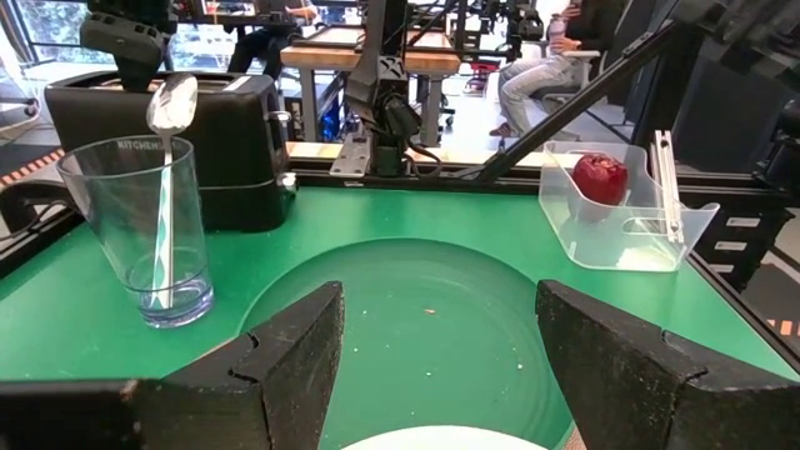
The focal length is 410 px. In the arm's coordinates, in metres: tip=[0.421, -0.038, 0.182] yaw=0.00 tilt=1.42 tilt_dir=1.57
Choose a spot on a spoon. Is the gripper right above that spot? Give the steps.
Spoon: pixel (169, 106)
Going straight down, the gripper lands: below the image
Error right in the image ≈ -0.206 m
Error up in the image ≈ 0.252 m
Image right, in the arm's axes = (cos(yaw), sin(yaw)) = (cos(0.00), sin(0.00)) = (1.000, 0.000)
Image up, in the arm's axes = (-sin(yaw), cos(yaw)) = (0.000, 1.000)
Move = error right * image right + error up * image up = -0.206 * (1.000, 0.000) + 0.252 * (0.000, 1.000) = (-0.206, 0.252) m
New position = tip + move = (0.421, -0.038) + (-0.206, 0.252) = (0.215, 0.214) m
Distance to move = sqrt((-0.206)^2 + 0.252^2) = 0.325 m
Lined up (within 0.02 m)? 0.325 >= 0.02, so no
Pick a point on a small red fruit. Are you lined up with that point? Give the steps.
Small red fruit: pixel (601, 178)
Going straight down, the gripper lands: below the image
Error right in the image ≈ 0.225 m
Error up in the image ≈ 0.361 m
Image right, in the arm's axes = (cos(yaw), sin(yaw)) = (cos(0.00), sin(0.00)) = (1.000, 0.000)
Image up, in the arm's axes = (-sin(yaw), cos(yaw)) = (0.000, 1.000)
Move = error right * image right + error up * image up = 0.225 * (1.000, 0.000) + 0.361 * (0.000, 1.000) = (0.225, 0.361) m
New position = tip + move = (0.421, -0.038) + (0.225, 0.361) = (0.646, 0.323) m
Distance to move = sqrt(0.225^2 + 0.361^2) = 0.425 m
Lined up (within 0.02 m)? 0.425 >= 0.02, so no
